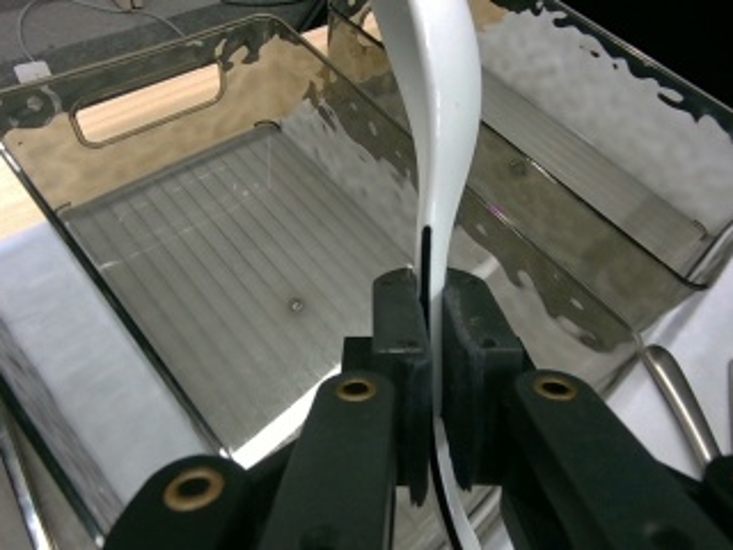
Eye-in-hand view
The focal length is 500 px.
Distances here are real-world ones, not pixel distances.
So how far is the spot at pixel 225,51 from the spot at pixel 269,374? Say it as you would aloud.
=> Seven inches.
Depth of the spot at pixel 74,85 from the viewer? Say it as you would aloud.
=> Nine inches.
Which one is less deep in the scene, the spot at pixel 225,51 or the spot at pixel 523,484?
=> The spot at pixel 523,484.
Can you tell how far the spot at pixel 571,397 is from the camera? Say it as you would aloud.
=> Three inches.
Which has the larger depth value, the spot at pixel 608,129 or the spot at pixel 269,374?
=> The spot at pixel 608,129.
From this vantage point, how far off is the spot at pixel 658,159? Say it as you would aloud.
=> Fourteen inches.
